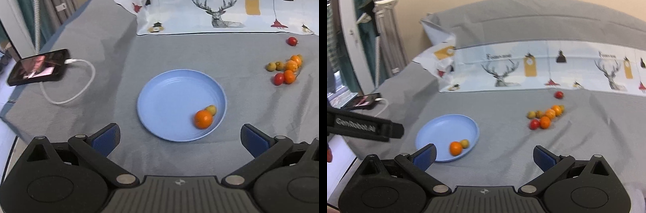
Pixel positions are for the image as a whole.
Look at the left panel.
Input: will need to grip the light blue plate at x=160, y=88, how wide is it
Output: 19.9 cm
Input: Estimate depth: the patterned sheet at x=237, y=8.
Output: 69.1 cm
